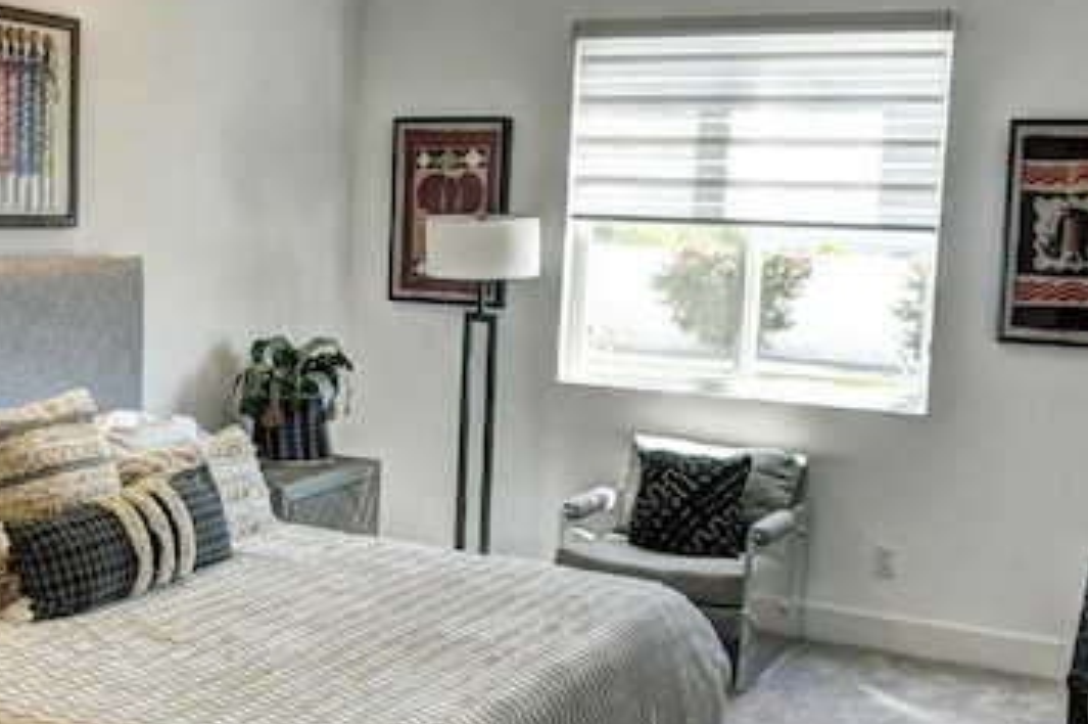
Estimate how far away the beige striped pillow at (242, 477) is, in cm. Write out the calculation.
Edge pixels: (220, 429), (259, 534)
Real span ≈ 33.6 cm
Span in the image = sqrt((259 - 220)^2 + (534 - 429)^2) = 112 px
Focal length ≈ 1430 px
Distance from the camera = focal length * real span / span in the image = 1430 * 33.6 / 112 = 429.0 cm
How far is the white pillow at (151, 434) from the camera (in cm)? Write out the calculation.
Edge pixels: (104, 433), (202, 427)
Real span ≈ 29.7 cm
Span in the image = sqrt((202 - 104)^2 + (433 - 427)^2) = 98 px
Distance from the camera = focal length * real span / span in the image = 1430 * 29.7 / 98 = 433.4 cm
